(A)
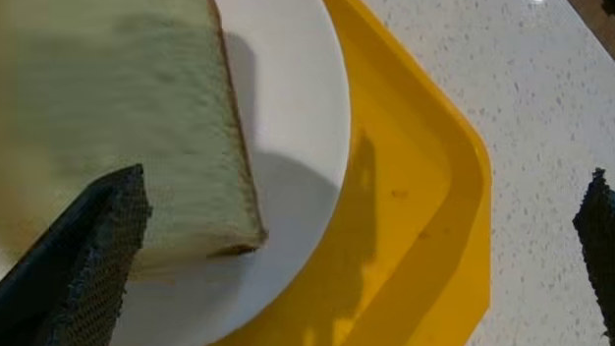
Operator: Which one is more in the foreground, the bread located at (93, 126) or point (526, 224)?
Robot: The bread located at (93, 126)
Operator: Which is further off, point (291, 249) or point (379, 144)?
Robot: Point (379, 144)
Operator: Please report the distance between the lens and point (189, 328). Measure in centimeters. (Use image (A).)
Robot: Roughly 23.6 centimeters
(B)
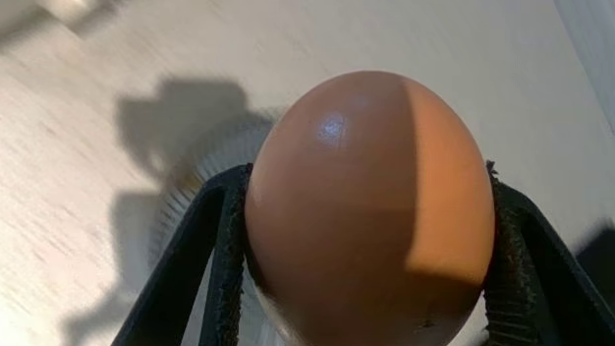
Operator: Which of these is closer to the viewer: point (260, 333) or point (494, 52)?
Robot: Point (260, 333)
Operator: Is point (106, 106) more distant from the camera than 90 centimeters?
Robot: Nope
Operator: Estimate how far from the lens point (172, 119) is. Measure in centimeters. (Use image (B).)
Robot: Roughly 40.0 centimeters
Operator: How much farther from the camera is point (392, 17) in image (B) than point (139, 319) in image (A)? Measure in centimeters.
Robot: 25.9 centimeters
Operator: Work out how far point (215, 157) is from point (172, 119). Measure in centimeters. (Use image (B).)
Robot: Roughly 3.7 centimeters
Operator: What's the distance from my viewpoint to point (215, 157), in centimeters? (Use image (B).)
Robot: Roughly 39.4 centimeters
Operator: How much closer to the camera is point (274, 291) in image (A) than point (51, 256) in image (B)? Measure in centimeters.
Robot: 10.5 centimeters
